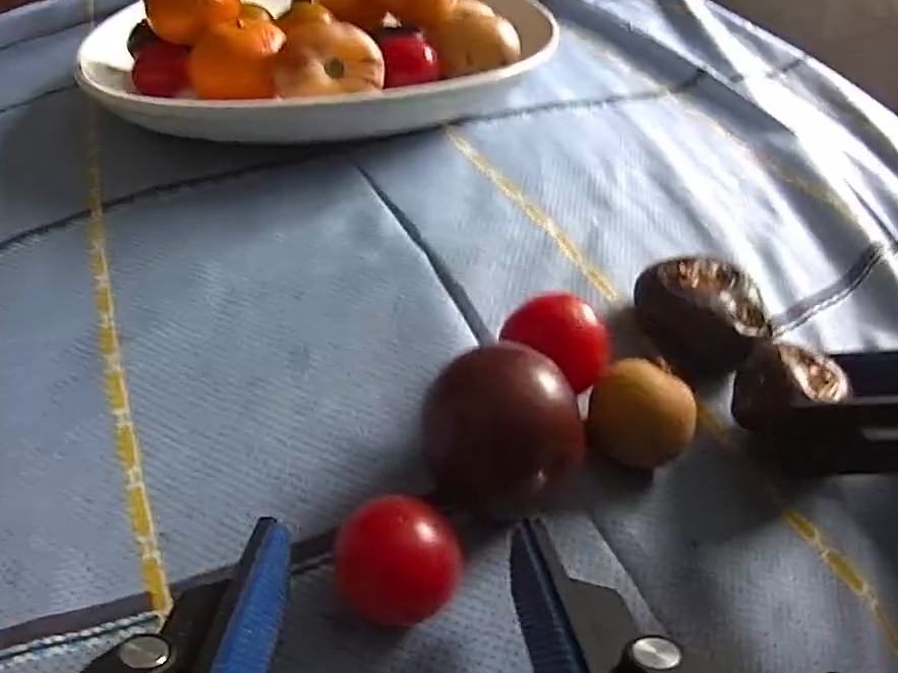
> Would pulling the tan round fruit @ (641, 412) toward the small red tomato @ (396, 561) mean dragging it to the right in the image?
No
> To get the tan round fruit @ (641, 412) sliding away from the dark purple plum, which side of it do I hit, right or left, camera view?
Left
